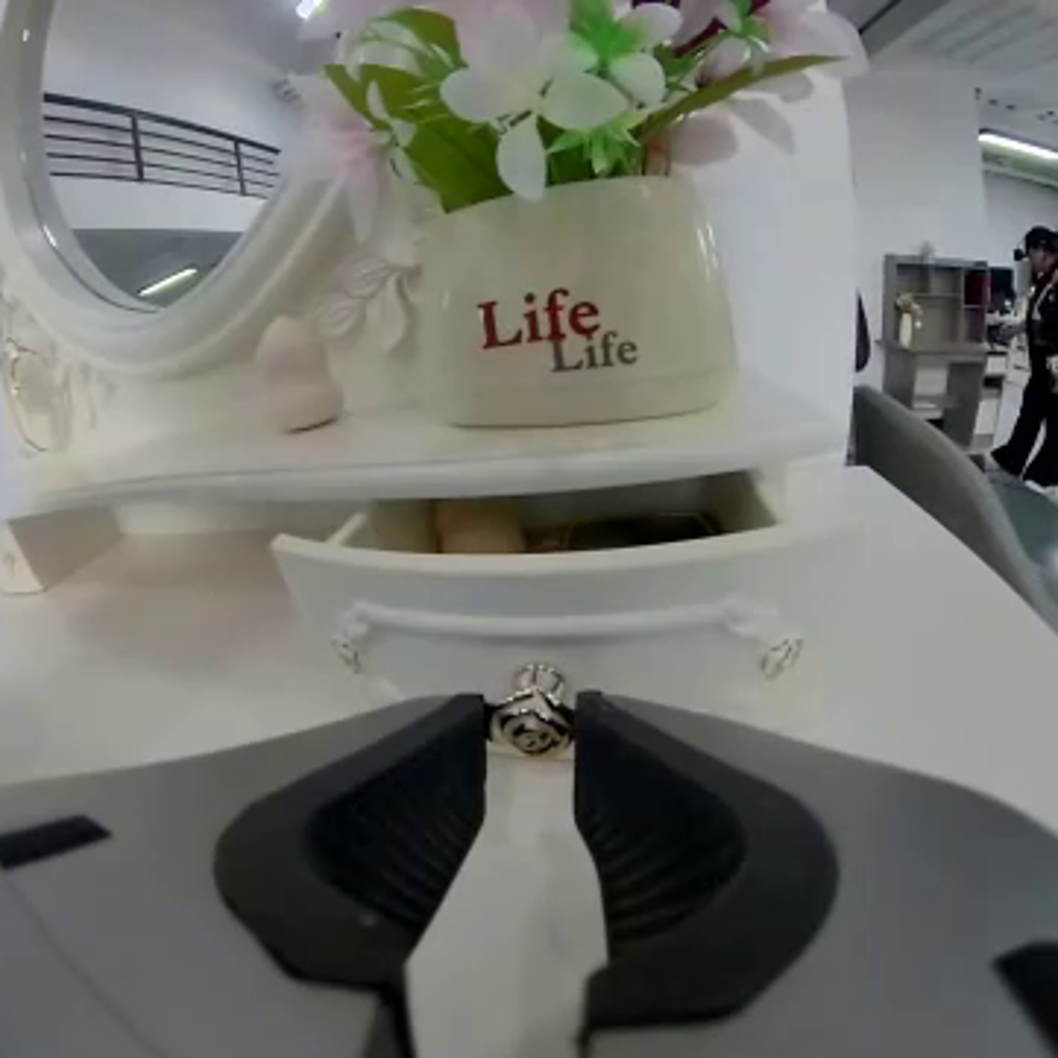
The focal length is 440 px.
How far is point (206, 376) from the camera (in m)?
0.28
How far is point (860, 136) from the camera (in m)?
2.07
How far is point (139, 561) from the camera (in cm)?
31.0
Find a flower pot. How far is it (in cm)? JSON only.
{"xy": [572, 306], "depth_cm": 12.9}
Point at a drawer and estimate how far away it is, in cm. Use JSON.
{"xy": [704, 625], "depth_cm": 11.0}
